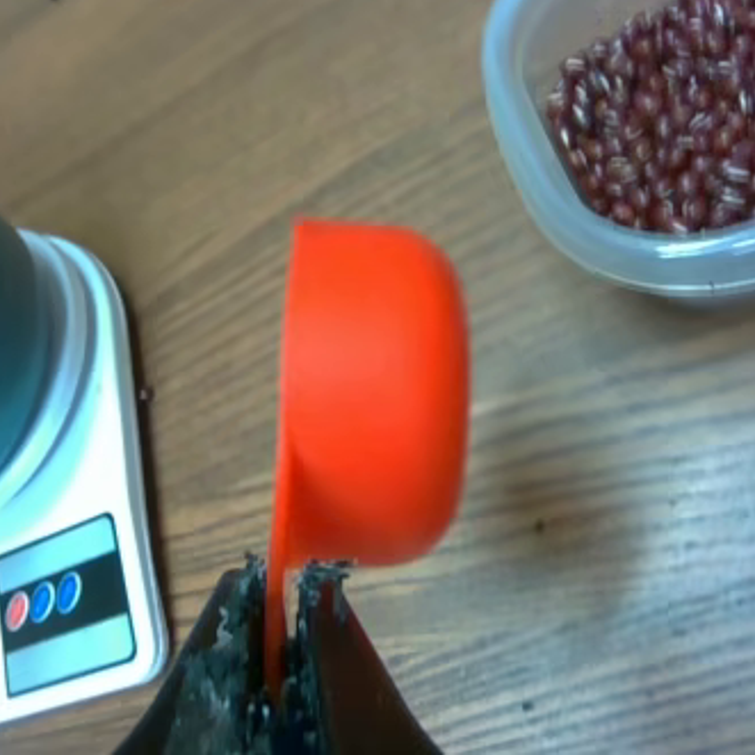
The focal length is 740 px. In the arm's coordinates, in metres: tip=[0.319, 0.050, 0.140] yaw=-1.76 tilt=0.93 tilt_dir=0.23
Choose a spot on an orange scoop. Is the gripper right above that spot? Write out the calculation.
Orange scoop: at (372, 393)
Where the gripper would land: (543, 633)
Gap right in the picture: about 0.015 m, ignoring height (the point only appears left of the landing spot because of the viewpoint)
Gap up in the picture: about 0.025 m
Picture right, in the arm's axes = (cos(yaw), sin(yaw)) = (cos(-1.76), sin(-1.76)) = (-0.188, -0.982)
Picture up, in the arm's axes = (-sin(yaw), cos(yaw)) = (0.982, -0.188)
Move = gap right * picture right + gap up * picture up = 0.015 * (-0.188, -0.982) + 0.025 * (0.982, -0.188) = (0.022, -0.019) m
New position = tip + move = (0.319, 0.050) + (0.022, -0.019) = (0.341, 0.031) m
Length of the move = sqrt(0.022^2 + (-0.019)^2) = 0.029 m
Lined up (within 0.02 m)? 0.029 >= 0.02, so no
